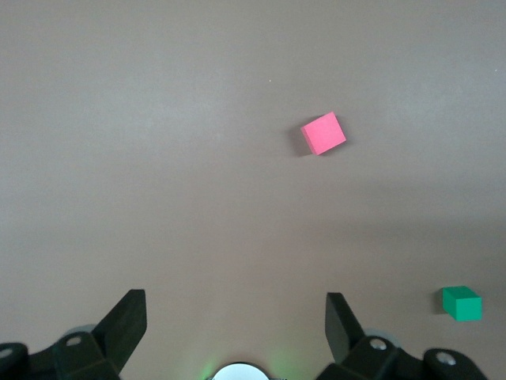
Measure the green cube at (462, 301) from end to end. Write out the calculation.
Real size ≈ 7.1 cm
Edges: (462, 286), (462, 321)
Apparent size = 321 - 286 = 35 px
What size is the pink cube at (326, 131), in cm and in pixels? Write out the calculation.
Real size ≈ 6.6 cm
Edges: (307, 142), (339, 125)
Apparent size = √((339 - 307)² + (142 - 125)²) = 36 px
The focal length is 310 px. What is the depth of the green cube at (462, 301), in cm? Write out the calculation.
Distance from the camera = focal length · real size / apparent size = 310 · 7.1 / 35 = 62.9 cm
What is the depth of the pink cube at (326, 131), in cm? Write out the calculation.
Distance from the camera = focal length · real size / apparent size = 310 · 6.6 / 36 = 56.8 cm
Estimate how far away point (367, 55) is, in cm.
59.3
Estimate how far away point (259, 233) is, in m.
0.665
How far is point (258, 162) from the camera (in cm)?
63.9
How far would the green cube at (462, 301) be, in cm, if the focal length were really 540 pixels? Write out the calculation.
Distance from the camera = focal length · real size / apparent size = 540 · 7.1 / 35 = 109.5 cm
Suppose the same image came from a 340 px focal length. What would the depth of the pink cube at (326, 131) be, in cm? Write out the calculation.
Distance from the camera = focal length · real size / apparent size = 340 · 6.6 / 36 = 62.3 cm
